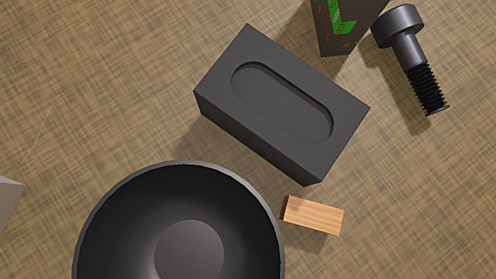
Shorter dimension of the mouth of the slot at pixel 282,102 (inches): 1
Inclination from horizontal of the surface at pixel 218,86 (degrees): 0
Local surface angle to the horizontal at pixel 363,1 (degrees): 90
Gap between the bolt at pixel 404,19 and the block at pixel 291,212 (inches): 4
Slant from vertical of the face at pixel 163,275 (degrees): 90
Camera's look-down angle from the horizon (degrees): 79
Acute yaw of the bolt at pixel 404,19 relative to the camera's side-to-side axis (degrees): 69
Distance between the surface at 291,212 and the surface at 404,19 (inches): 7
